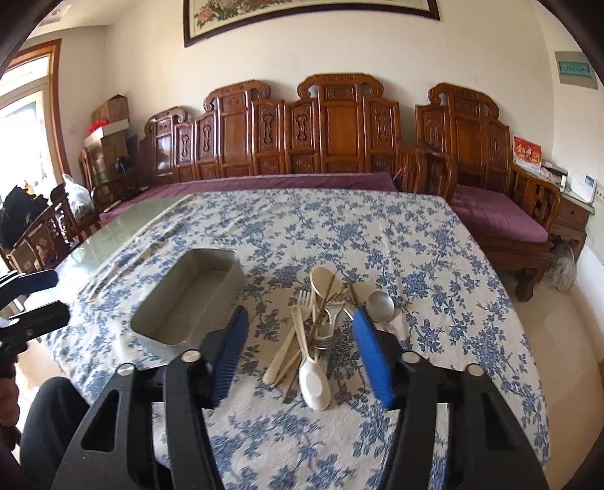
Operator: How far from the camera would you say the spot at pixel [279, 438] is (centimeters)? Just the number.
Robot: 18.9
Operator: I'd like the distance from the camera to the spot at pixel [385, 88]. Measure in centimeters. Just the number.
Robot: 107.6
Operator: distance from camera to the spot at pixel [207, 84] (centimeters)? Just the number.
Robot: 126.9
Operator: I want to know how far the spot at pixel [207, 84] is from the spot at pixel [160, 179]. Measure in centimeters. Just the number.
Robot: 89.0
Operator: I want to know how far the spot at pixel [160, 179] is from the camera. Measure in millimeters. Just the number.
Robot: 1658
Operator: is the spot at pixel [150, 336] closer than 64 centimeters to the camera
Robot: yes
